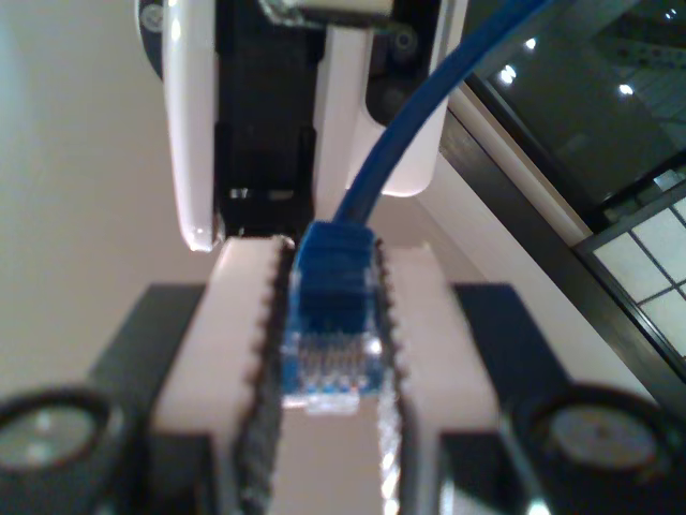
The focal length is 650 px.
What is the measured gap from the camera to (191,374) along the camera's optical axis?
0.08m

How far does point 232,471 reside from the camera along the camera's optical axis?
0.227 feet

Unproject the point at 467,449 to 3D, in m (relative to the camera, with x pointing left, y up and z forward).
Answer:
(-0.013, -0.020, 0.069)

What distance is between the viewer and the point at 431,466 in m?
0.07

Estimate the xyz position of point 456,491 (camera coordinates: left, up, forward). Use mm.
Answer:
(-12, -23, 66)

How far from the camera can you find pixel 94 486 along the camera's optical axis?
0.06 m

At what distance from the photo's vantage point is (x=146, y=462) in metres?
0.07

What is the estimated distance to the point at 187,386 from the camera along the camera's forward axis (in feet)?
0.25

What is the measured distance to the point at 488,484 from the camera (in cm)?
6.6

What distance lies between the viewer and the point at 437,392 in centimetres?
7.6

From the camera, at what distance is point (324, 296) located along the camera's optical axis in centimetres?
9.9

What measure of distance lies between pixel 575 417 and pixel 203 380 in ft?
0.14

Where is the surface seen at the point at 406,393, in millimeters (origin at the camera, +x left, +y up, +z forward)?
(-8, -15, 76)
